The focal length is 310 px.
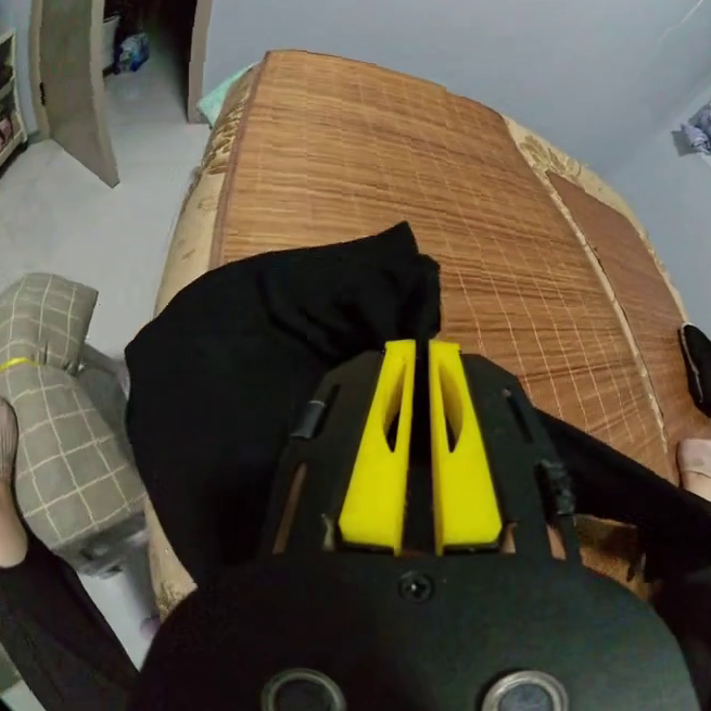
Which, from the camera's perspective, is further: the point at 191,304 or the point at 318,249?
the point at 318,249

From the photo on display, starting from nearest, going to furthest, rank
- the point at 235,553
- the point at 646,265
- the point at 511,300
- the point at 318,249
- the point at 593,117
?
the point at 235,553
the point at 318,249
the point at 511,300
the point at 646,265
the point at 593,117

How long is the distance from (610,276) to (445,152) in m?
0.644

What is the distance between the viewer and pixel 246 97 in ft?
1.917

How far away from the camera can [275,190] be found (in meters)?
0.463

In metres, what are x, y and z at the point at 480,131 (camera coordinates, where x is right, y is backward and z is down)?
(0.400, -0.835, -0.785)

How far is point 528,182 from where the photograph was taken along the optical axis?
785 millimetres

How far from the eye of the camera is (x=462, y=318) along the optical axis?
471 millimetres

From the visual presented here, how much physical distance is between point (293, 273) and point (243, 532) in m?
0.306

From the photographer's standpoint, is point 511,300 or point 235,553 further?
point 511,300

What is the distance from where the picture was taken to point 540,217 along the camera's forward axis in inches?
27.93

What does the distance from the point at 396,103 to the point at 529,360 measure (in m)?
0.842

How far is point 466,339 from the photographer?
458mm

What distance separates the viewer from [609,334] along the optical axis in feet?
1.957

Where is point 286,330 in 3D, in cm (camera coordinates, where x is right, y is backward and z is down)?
(-8.3, -36.4, -2.9)

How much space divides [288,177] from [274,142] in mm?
120

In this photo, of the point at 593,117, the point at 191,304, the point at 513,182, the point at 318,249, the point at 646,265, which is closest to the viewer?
the point at 191,304

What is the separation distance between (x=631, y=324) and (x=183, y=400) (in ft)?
3.488

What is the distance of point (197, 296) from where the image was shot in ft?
1.149

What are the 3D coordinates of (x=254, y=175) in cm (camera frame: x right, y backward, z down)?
(-18.5, -46.7, -30.3)

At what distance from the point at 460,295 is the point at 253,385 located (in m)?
0.356

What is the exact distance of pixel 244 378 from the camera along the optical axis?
0.333 metres

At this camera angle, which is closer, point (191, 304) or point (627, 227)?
point (191, 304)
